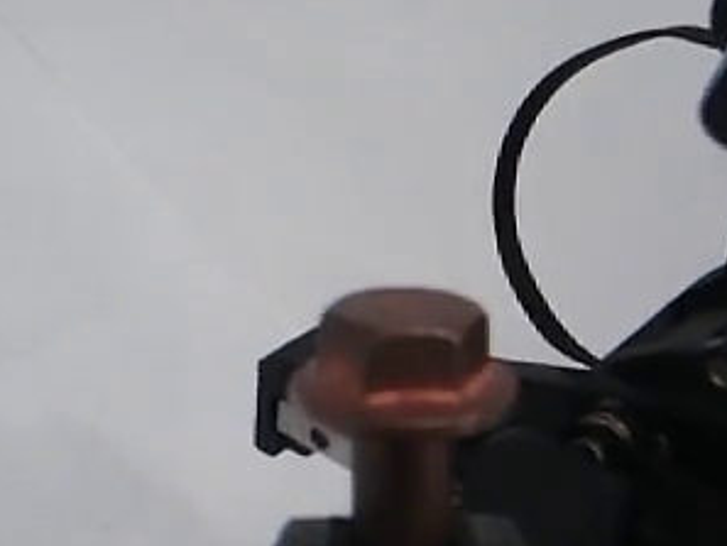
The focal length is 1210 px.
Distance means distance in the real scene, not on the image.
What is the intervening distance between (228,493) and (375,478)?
0.435 metres

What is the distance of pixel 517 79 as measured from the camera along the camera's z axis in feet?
2.081

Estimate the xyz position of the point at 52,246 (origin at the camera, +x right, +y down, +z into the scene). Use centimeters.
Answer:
(-14.4, -1.2, 56.4)

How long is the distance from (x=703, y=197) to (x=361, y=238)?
18.6 centimetres

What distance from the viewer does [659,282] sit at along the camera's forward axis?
0.641 m

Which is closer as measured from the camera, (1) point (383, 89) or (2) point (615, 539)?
(2) point (615, 539)

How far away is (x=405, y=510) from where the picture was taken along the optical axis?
10.0cm

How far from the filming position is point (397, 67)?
2.127ft

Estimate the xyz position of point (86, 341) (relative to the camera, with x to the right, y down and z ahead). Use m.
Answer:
(-0.121, 0.030, 0.529)

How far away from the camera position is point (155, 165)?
0.696m

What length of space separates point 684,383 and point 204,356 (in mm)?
430

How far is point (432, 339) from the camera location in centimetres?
9.6

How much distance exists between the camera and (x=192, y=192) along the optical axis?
27.36 inches

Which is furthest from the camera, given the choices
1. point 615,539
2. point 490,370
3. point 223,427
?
point 223,427

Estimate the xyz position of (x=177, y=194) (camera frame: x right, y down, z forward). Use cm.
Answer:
(-10.7, -4.5, 69.6)

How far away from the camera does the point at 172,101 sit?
2.251 ft

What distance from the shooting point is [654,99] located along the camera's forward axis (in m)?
0.620

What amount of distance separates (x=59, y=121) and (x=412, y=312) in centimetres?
59.8

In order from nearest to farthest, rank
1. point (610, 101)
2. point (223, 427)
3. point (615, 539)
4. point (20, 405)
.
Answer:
1. point (615, 539)
2. point (20, 405)
3. point (223, 427)
4. point (610, 101)

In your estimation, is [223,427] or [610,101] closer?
[223,427]

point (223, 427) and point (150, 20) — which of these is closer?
point (223, 427)

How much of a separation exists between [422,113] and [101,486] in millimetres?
284

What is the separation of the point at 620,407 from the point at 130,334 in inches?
15.68
